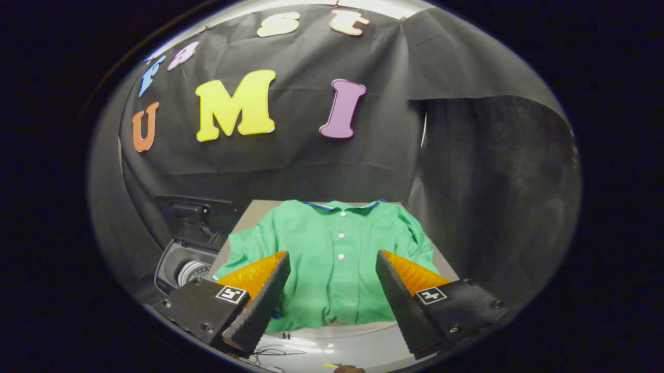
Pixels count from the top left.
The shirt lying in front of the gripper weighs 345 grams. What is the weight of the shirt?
345 grams.
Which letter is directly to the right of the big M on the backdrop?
The letter I is directly to the right of the M.
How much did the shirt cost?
Can't tell from the photo.
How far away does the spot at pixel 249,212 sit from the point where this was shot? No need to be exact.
approx. 33 cm
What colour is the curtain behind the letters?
Black.
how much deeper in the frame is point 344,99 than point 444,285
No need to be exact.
approx. 50 cm
